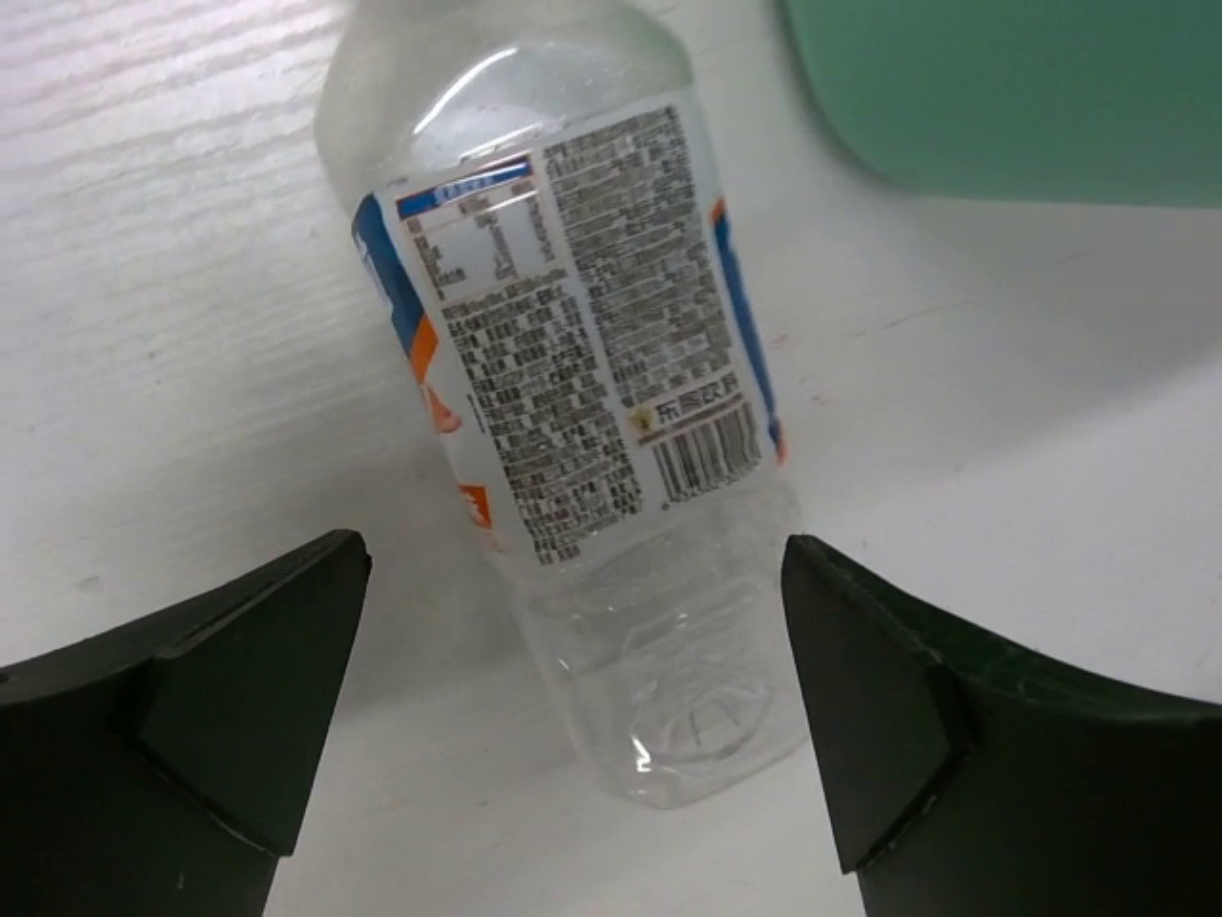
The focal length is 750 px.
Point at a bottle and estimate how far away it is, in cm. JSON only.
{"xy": [516, 151], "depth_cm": 11.2}
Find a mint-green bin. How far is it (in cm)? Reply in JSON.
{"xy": [1020, 100], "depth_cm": 11.7}
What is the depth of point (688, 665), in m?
0.222
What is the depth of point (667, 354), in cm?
13.0
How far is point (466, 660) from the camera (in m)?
0.203
